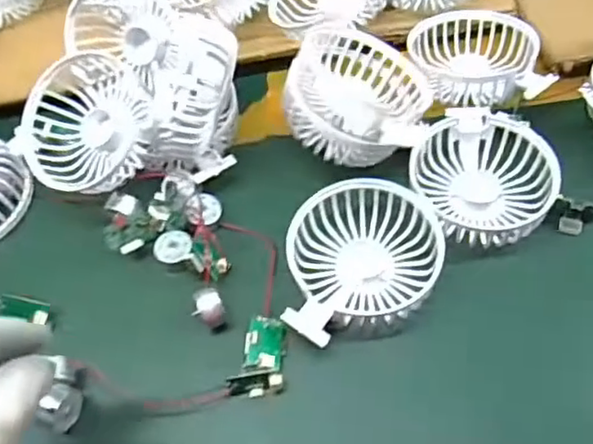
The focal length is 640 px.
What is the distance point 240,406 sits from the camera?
1.309 feet

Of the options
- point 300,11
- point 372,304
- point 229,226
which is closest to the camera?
point 372,304

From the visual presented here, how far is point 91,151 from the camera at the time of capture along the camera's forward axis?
16.41 inches

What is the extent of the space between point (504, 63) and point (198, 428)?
321 millimetres

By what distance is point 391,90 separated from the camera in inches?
17.30

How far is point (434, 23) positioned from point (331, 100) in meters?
0.10

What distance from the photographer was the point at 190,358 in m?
0.39

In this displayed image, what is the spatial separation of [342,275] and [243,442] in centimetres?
11.8

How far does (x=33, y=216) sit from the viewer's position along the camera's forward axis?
43.5cm

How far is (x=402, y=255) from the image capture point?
38.9 cm

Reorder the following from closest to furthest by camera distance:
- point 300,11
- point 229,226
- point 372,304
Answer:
point 372,304, point 229,226, point 300,11

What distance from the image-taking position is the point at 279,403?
40.2cm

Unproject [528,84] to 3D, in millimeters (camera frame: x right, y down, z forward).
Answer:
(154, -91, 413)

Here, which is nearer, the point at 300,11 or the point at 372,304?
the point at 372,304

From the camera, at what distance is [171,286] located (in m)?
0.41

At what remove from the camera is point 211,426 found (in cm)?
39.1

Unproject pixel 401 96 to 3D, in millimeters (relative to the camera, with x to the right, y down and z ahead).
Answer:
(73, -87, 434)

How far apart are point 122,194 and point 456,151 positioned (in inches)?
8.74

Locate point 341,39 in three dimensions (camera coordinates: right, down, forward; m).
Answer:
(0.031, -0.126, 0.433)

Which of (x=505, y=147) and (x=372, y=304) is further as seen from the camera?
(x=505, y=147)

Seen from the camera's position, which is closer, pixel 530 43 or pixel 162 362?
pixel 162 362

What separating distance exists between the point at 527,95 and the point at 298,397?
0.803 feet

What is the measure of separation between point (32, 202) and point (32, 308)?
89 millimetres
